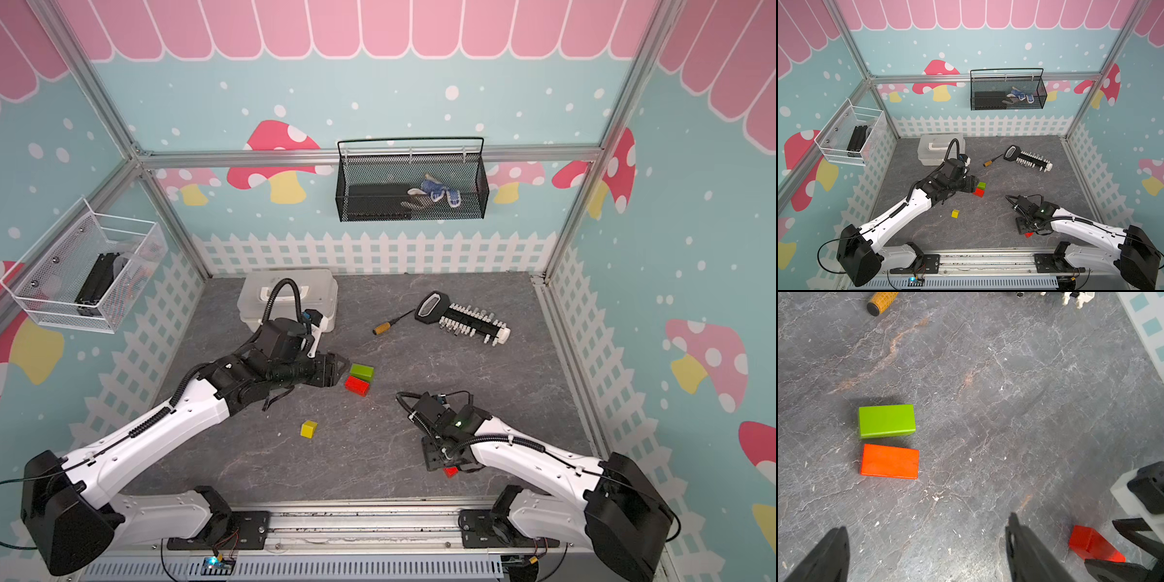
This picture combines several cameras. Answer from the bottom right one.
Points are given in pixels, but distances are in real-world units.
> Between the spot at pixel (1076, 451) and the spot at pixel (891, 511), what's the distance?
Best guess: 28.7 cm.
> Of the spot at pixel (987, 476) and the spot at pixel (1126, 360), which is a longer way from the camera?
The spot at pixel (1126, 360) is further away.
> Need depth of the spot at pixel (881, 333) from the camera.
I'd say 29.5 cm.
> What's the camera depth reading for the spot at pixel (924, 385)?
Roughly 31.3 cm from the viewpoint.
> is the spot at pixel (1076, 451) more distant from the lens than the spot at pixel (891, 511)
Yes
